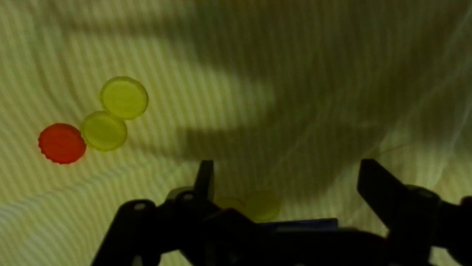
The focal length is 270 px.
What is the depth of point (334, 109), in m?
0.208
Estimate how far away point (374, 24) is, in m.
0.183
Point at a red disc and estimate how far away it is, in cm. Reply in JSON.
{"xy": [63, 146], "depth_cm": 21.2}
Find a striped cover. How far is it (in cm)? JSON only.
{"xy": [300, 86], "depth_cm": 20.2}
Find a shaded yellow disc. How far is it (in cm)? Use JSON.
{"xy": [263, 202], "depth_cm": 24.2}
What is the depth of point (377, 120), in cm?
20.6
